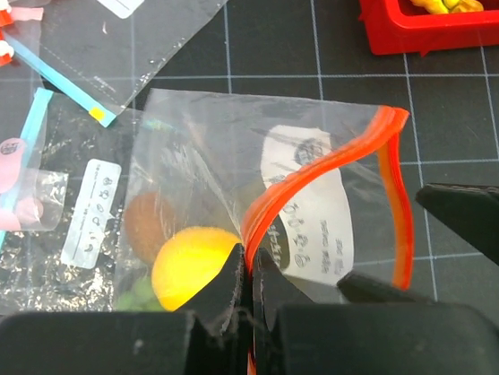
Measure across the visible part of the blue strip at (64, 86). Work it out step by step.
Actual size ≈ 12.9 cm
Edges: (12, 47), (111, 122)
Apparent size = √((111 − 12)² + (122 − 47)²) = 124 px
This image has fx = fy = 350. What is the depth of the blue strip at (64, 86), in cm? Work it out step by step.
Distance = focal length × actual size / apparent size = 350 × 12.9 / 124 = 36.4 cm
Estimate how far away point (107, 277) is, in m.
0.346
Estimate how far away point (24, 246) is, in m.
0.340
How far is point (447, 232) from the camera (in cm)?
39.5
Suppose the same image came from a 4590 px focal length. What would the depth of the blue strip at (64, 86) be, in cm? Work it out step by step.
Distance = focal length × actual size / apparent size = 4590 × 12.9 / 124 = 477.5 cm
